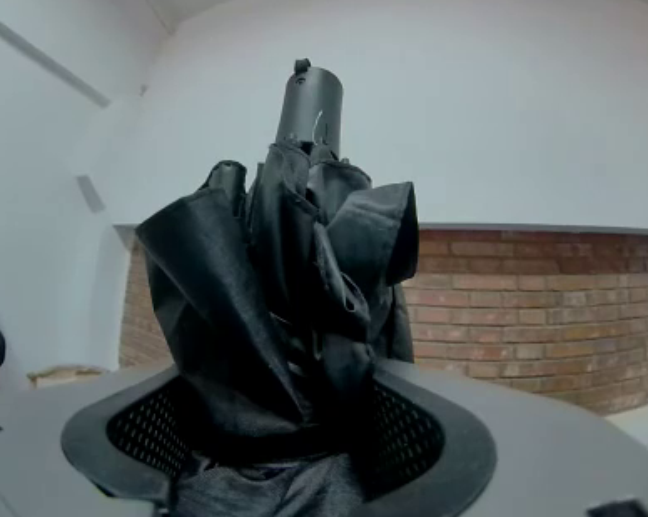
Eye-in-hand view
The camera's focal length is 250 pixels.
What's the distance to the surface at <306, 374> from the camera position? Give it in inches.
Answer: 3.3 in
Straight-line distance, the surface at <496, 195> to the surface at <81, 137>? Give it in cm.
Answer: 190.6 cm
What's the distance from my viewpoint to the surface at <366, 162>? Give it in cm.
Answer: 83.4 cm
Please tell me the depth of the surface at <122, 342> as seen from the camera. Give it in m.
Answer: 1.111 m
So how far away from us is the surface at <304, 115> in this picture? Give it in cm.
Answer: 11.1 cm
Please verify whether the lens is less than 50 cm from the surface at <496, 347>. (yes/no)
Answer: no
